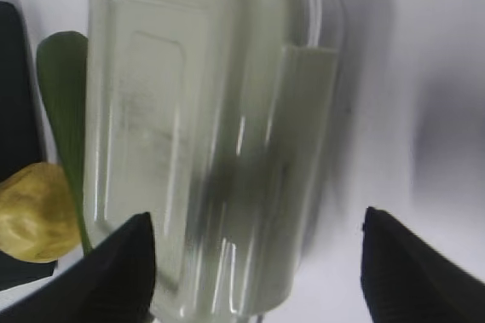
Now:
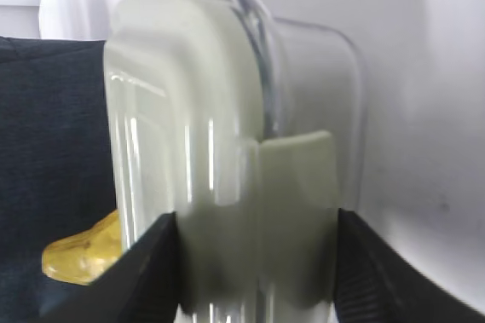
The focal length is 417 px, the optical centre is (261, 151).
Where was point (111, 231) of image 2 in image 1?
[19, 187]
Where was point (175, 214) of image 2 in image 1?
moved
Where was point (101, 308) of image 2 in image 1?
on the gripper
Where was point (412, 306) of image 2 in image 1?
on the gripper
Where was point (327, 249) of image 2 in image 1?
moved
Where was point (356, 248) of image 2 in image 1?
on the gripper
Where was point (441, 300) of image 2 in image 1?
on the gripper
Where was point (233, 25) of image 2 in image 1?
out of view
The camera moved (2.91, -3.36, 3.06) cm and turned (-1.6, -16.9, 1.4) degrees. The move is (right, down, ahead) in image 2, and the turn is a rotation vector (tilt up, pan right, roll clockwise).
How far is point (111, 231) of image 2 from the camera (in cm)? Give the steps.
In image 1: (19, 187)
Lens distortion: small
Without the rotation = (19, 187) rotated by (1.6, 16.9, -1.4) degrees = (164, 176)
Shift in y = 176 - 231 = -55 px
Pixels from centre = 176 - 151 = 25 px
Depth = (focal length · move down - pixels from centre · move ahead) / shift = (417 · (-3.36) - 25 · 3.06) / (-55) = (-1401.12 - 76.5) / (-55) = -1477.62 / (-55) = 26.9 cm
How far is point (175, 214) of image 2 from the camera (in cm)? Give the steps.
In image 1: it moved, so can't triangulate
Depth ≈ 11.1 cm
